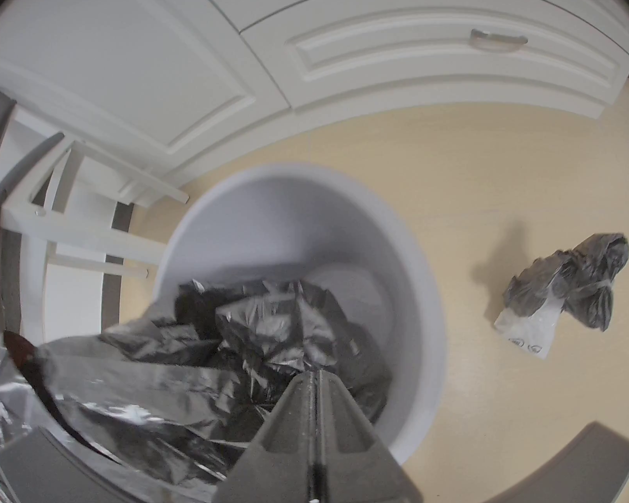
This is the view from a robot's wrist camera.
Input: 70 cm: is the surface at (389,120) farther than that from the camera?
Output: no
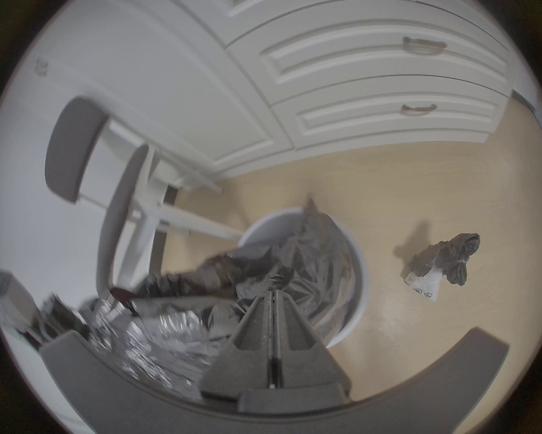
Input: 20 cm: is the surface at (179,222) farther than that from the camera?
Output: yes
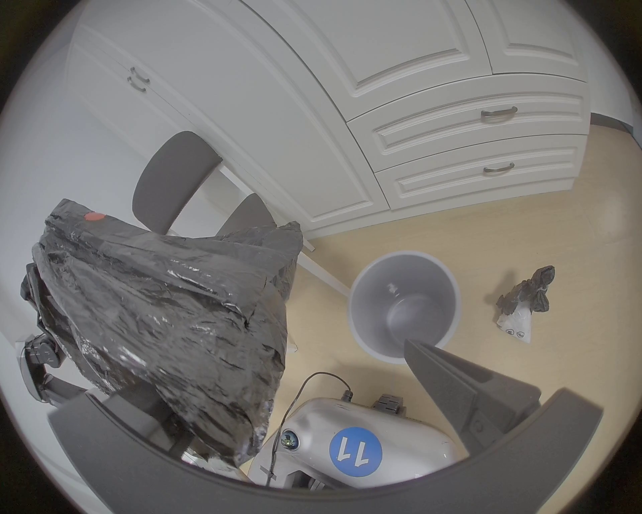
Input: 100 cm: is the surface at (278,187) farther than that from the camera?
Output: no
